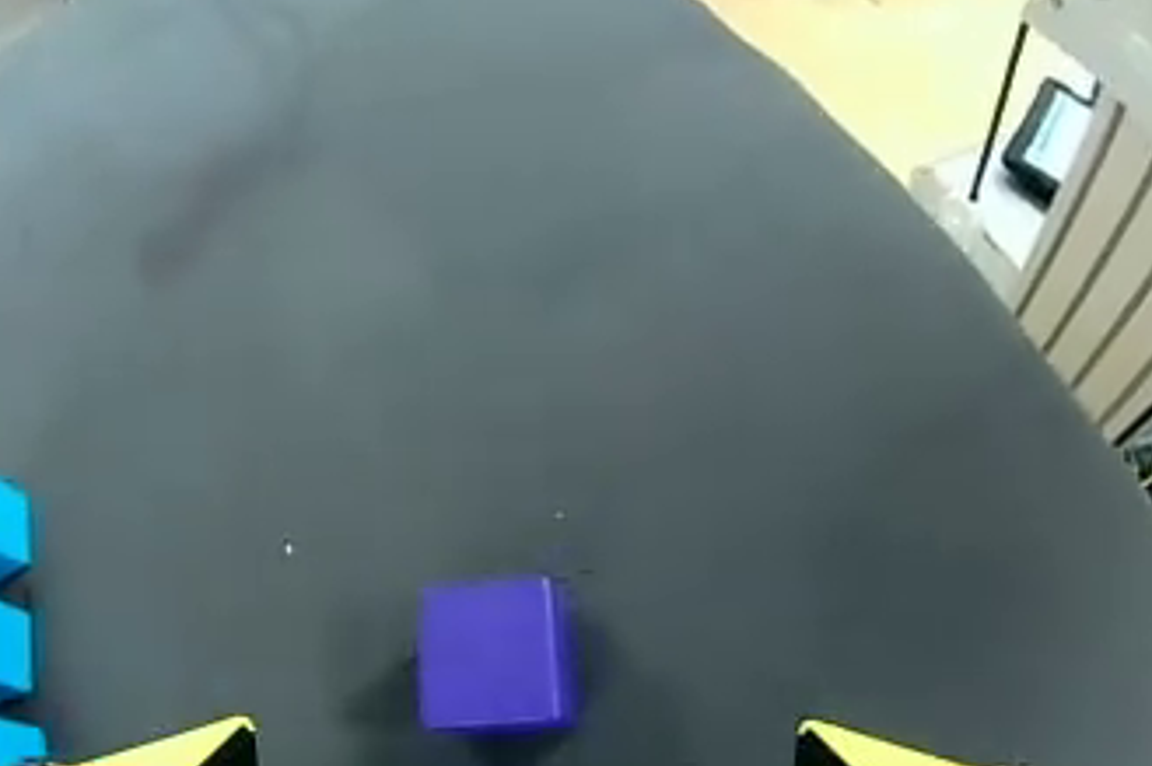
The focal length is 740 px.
**What's the camera depth reading for the purple cube? (in mm) Return JSON.**
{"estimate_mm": 149}

**How wide is the purple cube, so I know how far to open the claw? (in mm) Return JSON.**
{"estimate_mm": 32}

